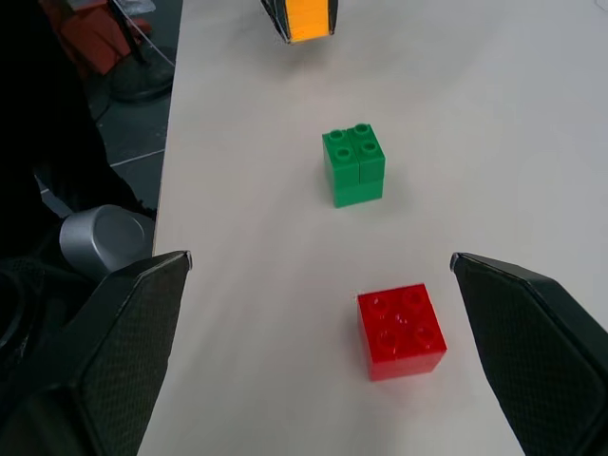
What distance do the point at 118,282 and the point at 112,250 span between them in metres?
0.366

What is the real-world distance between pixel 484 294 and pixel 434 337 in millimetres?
71

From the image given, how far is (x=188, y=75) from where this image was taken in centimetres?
35.6

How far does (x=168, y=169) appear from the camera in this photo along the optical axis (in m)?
0.278

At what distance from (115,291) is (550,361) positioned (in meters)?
0.078

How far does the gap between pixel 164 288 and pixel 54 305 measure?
30.3cm

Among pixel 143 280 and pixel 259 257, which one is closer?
pixel 143 280

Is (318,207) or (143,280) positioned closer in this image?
(143,280)

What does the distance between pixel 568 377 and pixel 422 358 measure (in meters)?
0.097

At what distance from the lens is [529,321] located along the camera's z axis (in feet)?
0.227

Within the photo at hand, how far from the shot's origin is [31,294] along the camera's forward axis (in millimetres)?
306

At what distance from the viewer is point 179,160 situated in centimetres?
28.3

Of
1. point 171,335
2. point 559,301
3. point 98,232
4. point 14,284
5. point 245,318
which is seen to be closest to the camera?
point 559,301

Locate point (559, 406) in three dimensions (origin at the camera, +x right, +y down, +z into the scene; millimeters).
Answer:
(44, 30, 62)

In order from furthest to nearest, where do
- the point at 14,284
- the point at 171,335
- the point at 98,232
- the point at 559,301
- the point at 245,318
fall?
the point at 98,232
the point at 14,284
the point at 245,318
the point at 171,335
the point at 559,301

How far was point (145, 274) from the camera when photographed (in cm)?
7.5

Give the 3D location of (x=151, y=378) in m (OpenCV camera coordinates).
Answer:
(-0.030, 0.030, 0.075)

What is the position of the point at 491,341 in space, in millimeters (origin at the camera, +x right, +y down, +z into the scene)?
(43, 25, 83)

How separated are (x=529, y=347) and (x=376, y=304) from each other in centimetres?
9.3

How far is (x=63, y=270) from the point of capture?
362mm

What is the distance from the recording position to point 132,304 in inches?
2.64

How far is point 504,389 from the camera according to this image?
0.077m

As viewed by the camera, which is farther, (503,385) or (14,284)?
(14,284)
